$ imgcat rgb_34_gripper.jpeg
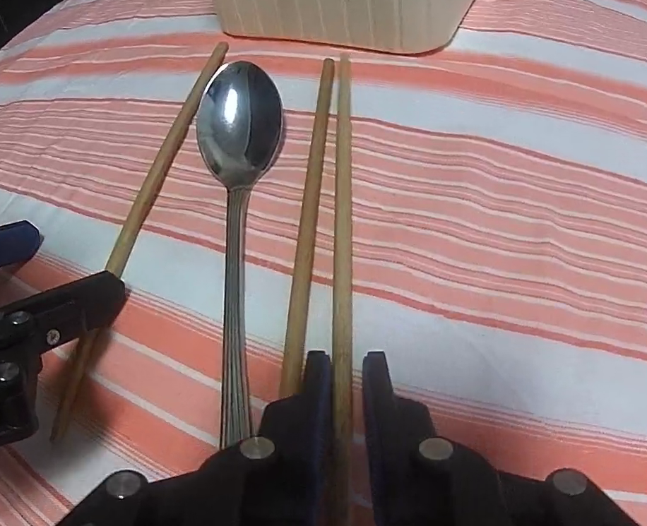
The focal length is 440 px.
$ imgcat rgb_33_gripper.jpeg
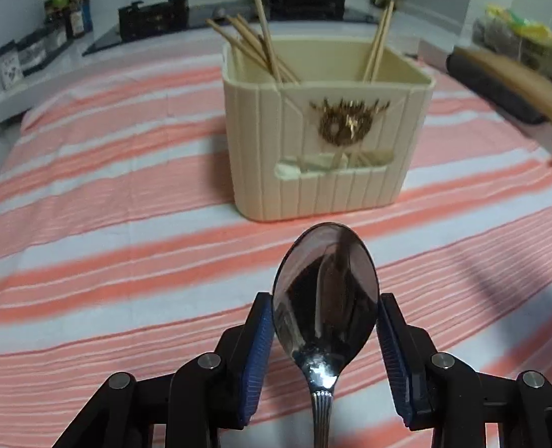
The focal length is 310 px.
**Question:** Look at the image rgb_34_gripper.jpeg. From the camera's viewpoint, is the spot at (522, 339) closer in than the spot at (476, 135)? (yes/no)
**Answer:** Yes

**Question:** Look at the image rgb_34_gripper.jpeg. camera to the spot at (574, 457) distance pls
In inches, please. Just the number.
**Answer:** 4.0

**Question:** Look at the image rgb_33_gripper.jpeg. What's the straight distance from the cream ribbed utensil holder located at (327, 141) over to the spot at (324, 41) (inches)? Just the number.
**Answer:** 5.3

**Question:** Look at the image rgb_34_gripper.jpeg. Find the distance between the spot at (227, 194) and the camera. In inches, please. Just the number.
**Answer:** 6.8

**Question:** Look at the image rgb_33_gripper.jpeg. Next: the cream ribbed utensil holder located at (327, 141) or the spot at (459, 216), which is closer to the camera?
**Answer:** cream ribbed utensil holder located at (327, 141)

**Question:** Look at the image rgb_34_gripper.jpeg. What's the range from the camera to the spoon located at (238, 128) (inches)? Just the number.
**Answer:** 6.8

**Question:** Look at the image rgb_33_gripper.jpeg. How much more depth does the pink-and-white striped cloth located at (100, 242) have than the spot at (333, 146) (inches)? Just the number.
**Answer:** 1.4

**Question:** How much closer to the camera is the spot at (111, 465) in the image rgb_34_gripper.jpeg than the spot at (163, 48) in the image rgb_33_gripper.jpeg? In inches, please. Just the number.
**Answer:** 14.8

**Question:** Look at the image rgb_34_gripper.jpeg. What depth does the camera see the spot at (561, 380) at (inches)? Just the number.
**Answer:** 4.5

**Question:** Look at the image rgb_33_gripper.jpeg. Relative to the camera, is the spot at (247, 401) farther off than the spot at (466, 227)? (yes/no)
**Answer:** No

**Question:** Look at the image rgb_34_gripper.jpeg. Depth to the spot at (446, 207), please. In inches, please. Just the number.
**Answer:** 6.1

